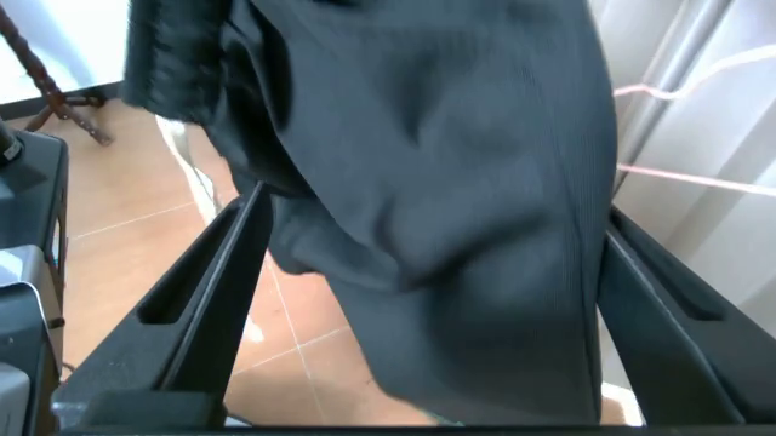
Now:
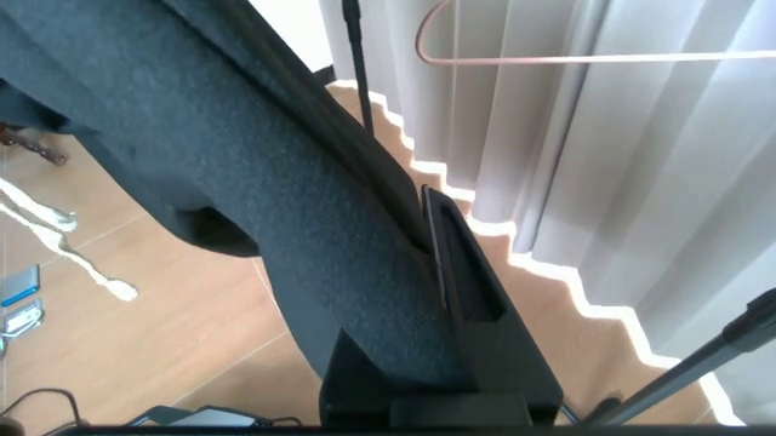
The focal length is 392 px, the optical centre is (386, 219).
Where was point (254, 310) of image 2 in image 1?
[267, 321]
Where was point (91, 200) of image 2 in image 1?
[129, 184]
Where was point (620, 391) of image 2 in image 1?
out of view
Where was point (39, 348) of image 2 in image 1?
hidden
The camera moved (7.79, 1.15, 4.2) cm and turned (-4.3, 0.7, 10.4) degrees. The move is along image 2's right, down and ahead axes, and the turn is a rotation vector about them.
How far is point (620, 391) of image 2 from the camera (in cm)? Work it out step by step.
Same point in image 1: out of view, so can't triangulate
Depth: about 94.1 cm
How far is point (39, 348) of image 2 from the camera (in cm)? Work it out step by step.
Same point in image 1: hidden, so can't triangulate
Depth: about 122.3 cm
